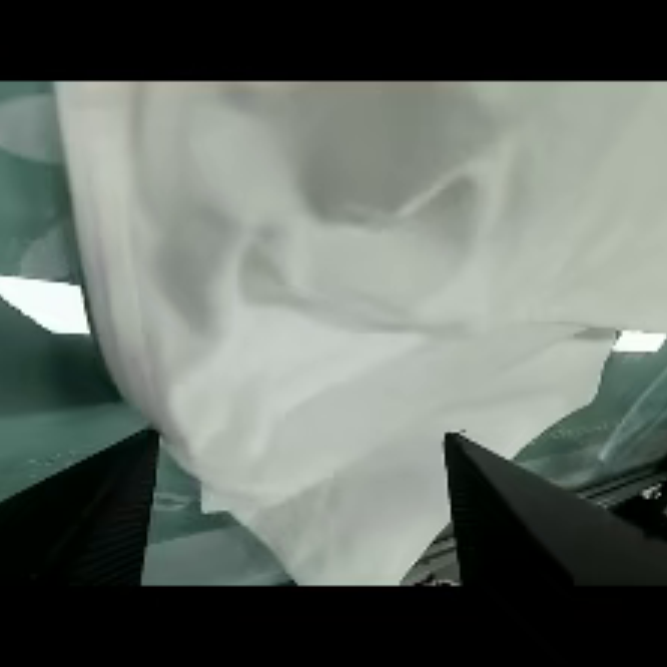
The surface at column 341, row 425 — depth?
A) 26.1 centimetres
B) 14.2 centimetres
A
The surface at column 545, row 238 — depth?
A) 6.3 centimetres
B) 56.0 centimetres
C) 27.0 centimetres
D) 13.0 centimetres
C
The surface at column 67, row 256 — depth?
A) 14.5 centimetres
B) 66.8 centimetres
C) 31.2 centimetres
A
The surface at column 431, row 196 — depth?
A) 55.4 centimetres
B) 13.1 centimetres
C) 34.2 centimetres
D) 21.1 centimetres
D
